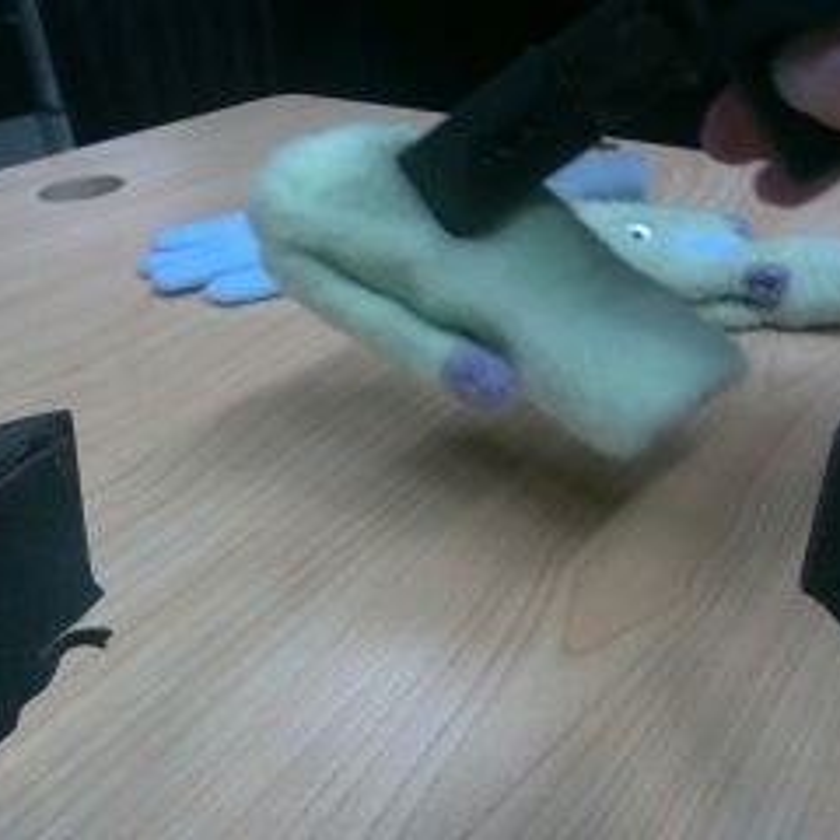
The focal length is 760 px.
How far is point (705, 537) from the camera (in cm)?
18.7
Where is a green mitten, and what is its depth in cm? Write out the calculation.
Pixel: (512, 309)
Endpoints: (261, 172), (705, 394)
Apparent size = √((705 - 261)² + (394 - 172)²) = 496 px
Actual size ≈ 11.5 cm
Distance = focal length · actual size / apparent size = 760 · 11.5 / 496 = 17.6 cm
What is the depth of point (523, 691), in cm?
15.3
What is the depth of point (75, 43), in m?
1.542
